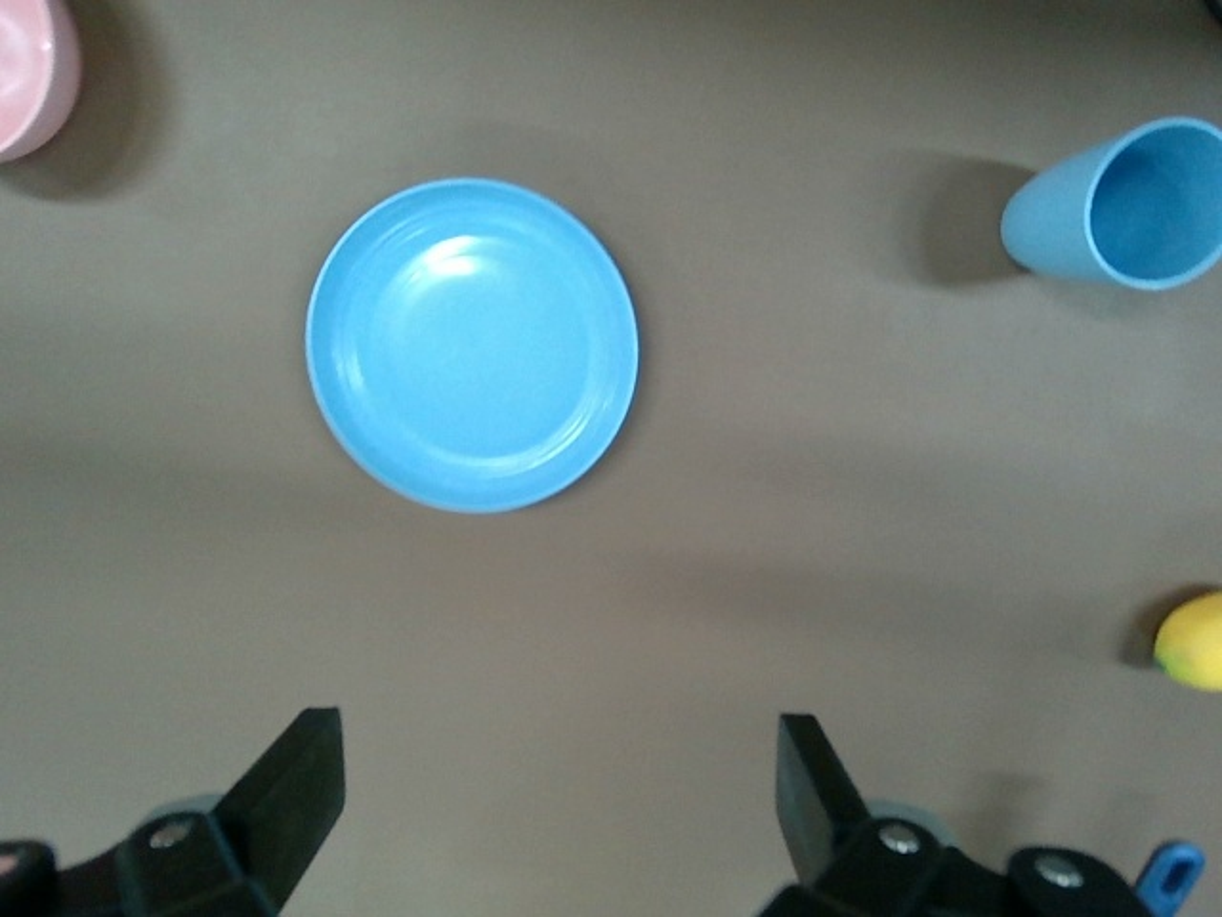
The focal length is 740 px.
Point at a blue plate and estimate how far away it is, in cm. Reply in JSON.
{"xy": [472, 344], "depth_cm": 46.3}
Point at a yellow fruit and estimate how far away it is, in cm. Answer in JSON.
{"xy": [1192, 640], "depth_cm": 48.1}
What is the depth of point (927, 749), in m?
0.54
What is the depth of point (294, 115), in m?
0.44
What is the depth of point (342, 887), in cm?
55.5
